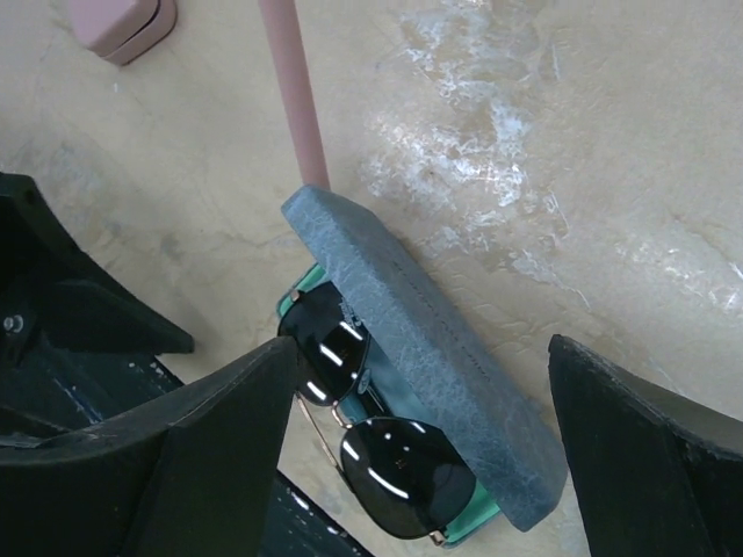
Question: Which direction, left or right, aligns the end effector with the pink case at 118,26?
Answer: Confirmed: left.

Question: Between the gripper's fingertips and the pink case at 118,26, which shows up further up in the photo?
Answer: The pink case at 118,26 is further up in the photo.

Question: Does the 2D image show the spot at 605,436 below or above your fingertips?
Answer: The spot at 605,436 appears below the fingertips in the 2D image.

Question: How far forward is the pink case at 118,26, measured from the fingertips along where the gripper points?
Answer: That'd be 272mm.

